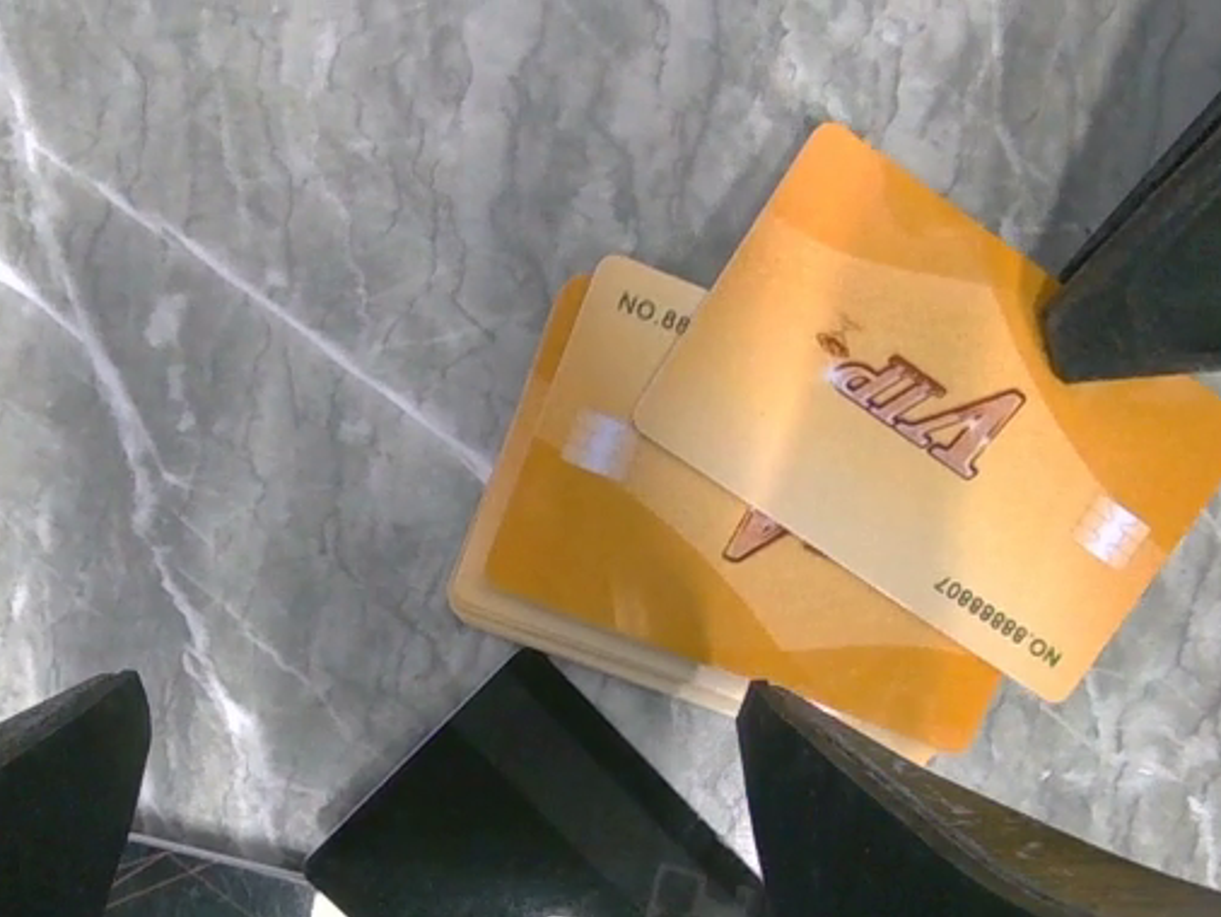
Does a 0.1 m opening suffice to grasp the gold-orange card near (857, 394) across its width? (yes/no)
Yes

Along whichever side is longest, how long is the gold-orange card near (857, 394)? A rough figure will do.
0.08 m

